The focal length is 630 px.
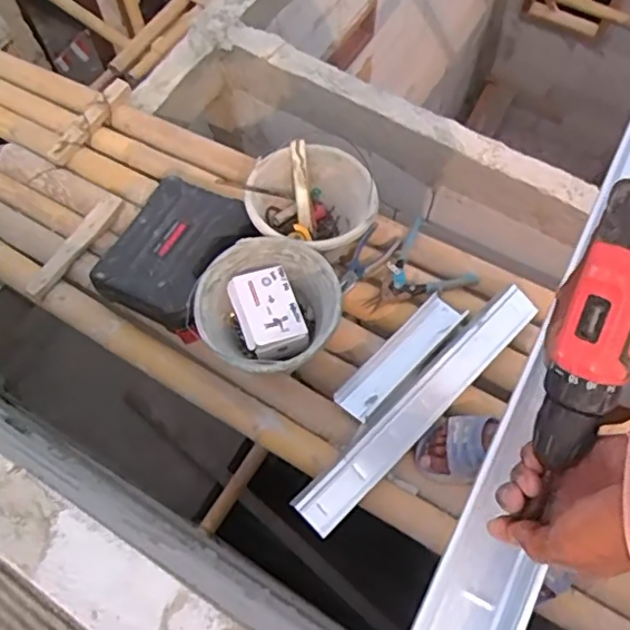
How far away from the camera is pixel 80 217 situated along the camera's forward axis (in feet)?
4.47

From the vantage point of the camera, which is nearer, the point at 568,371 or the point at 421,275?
the point at 568,371

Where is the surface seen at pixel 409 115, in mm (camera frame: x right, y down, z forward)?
(237, -504, 1583)

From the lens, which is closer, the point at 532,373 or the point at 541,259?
the point at 532,373

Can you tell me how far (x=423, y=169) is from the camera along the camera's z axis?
1.63 m

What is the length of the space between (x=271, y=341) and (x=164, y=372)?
0.808ft

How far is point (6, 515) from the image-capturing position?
604 millimetres

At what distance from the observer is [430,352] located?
1157mm

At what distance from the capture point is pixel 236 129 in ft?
6.12

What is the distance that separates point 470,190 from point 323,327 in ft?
2.13

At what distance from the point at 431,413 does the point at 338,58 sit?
160.3cm

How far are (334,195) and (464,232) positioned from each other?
1.783 ft

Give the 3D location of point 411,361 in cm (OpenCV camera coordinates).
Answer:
(18.1, 8.7, 118.0)

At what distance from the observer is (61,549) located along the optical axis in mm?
587

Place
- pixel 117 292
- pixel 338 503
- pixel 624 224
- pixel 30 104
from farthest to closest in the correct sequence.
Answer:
pixel 30 104 > pixel 117 292 > pixel 338 503 > pixel 624 224

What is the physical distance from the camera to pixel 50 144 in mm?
1422

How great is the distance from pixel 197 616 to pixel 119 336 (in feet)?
2.55

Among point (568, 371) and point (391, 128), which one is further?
point (391, 128)

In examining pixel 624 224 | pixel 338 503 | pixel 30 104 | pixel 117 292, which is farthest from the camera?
pixel 30 104

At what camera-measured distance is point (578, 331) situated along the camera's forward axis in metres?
0.38

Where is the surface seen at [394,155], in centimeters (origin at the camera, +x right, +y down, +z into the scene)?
(21.1, -42.3, 166.0)

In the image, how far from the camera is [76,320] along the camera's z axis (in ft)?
4.18

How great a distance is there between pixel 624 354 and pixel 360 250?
96.1 cm
